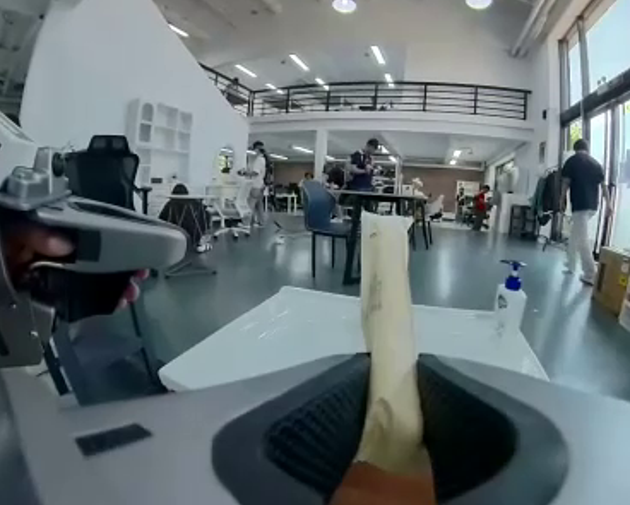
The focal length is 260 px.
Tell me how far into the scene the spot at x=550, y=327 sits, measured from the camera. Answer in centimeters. Close to 115.5 cm.
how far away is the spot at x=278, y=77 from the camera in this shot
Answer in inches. Looks like 271.3 in.
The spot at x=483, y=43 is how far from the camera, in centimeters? Depth: 405.3 cm.
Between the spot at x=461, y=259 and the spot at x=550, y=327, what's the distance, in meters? My estimate is 1.720 m.
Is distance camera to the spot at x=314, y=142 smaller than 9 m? Yes.
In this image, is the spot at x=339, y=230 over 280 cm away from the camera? No.
